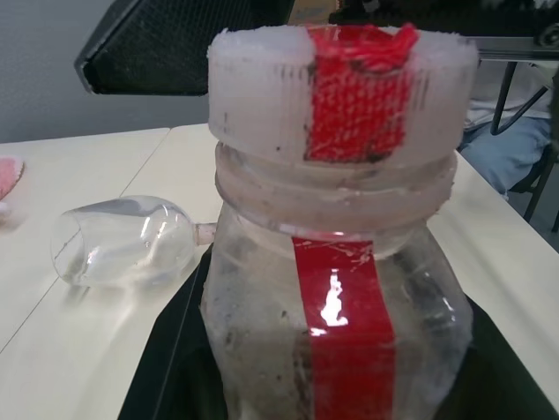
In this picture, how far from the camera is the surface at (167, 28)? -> 6.4 cm or so.
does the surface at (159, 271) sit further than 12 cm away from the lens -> yep
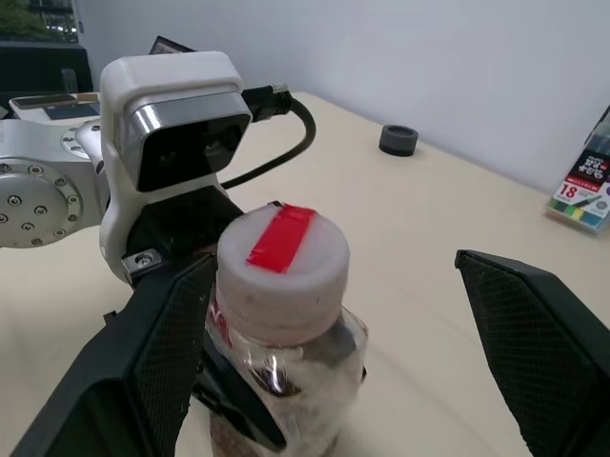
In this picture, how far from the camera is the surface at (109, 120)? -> 12.5 cm or so.
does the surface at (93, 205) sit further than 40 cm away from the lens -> nope
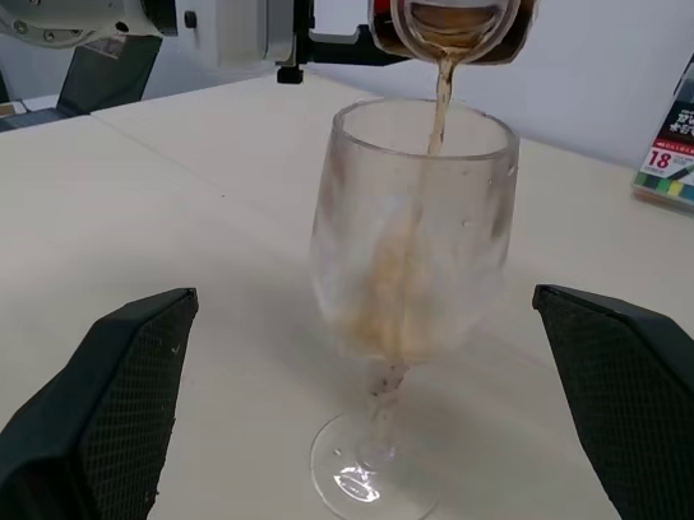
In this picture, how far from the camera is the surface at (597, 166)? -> 63.3 cm or so.
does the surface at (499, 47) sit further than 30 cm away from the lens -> nope
